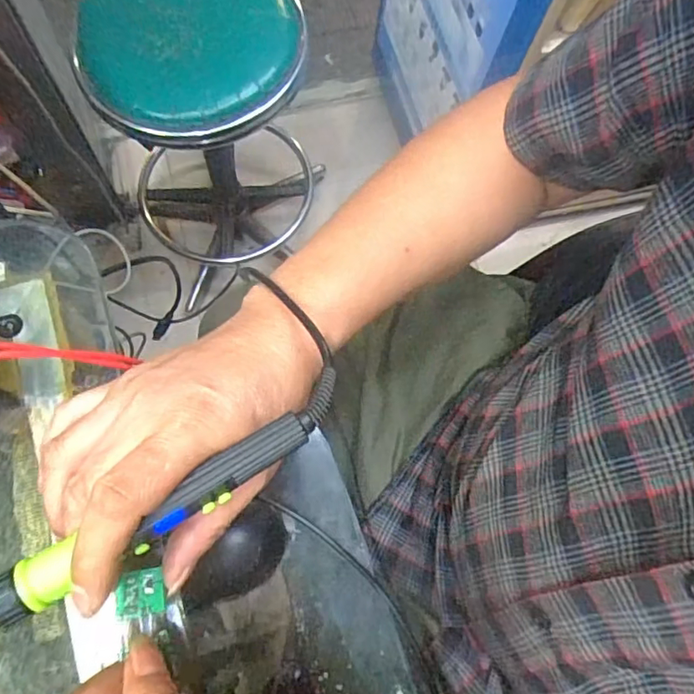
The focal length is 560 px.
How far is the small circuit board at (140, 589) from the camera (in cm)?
27.0
